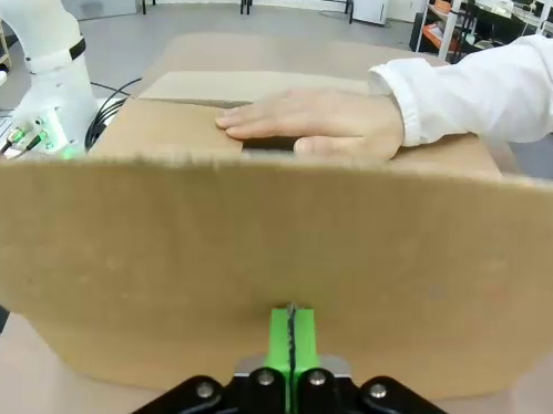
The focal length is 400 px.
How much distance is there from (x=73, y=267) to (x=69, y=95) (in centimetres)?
62.5

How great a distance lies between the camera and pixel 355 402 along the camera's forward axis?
9.6cm

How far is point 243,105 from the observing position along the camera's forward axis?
0.377 m

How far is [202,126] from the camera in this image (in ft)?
1.132

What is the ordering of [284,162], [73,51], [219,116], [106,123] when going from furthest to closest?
[106,123]
[73,51]
[219,116]
[284,162]

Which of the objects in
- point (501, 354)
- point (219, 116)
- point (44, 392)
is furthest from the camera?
point (219, 116)

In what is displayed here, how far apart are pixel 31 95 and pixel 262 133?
0.557 m

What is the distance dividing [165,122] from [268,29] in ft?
10.473

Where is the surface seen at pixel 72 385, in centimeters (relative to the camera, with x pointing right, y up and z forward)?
(-15.9, -13.9, 25.8)

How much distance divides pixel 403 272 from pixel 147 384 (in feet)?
0.683

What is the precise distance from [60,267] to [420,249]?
0.129 m

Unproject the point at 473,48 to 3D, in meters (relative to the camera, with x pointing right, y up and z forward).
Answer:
(1.349, 1.097, 2.332)

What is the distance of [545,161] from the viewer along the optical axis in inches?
84.74

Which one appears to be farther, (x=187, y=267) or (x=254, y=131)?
(x=254, y=131)

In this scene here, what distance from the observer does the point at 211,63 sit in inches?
25.97

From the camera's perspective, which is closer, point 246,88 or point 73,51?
point 246,88

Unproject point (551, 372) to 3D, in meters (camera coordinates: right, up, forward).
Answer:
(0.257, -0.151, 0.282)

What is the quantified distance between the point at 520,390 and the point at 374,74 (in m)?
0.317

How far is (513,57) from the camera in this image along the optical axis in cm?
32.1

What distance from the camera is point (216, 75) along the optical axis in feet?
1.352

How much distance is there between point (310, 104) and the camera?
0.328m

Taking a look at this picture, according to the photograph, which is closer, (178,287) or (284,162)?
(284,162)

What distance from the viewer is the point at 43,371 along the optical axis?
262 millimetres
